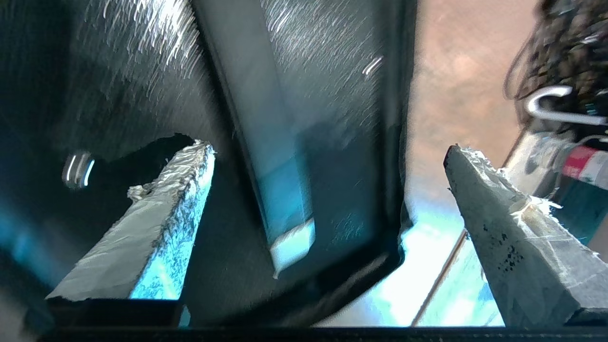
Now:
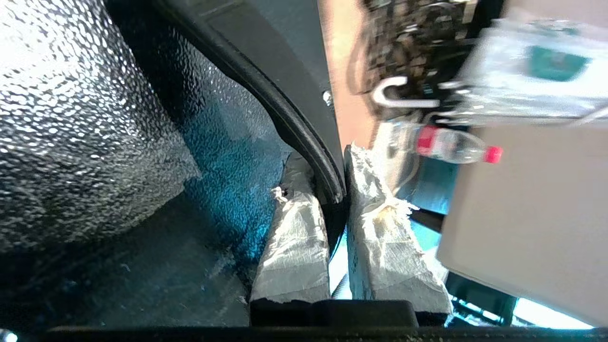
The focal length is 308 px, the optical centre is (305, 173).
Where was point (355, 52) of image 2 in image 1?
[520, 57]
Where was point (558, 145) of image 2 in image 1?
out of view
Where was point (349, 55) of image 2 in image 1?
[513, 59]
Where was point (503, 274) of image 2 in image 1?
out of view
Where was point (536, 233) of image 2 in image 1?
out of view
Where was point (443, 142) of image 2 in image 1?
[600, 165]
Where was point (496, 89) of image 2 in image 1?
out of view
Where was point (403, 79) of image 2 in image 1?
[566, 89]
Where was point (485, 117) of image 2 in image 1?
out of view
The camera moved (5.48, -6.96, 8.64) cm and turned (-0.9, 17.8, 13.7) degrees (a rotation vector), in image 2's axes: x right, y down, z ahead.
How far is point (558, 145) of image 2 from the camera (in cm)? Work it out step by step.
Same point in image 1: out of view, so can't triangulate
Estimated depth ≈ 65.1 cm
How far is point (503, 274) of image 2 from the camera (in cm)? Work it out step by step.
Same point in image 1: out of view, so can't triangulate
Estimated depth ≈ 72.9 cm
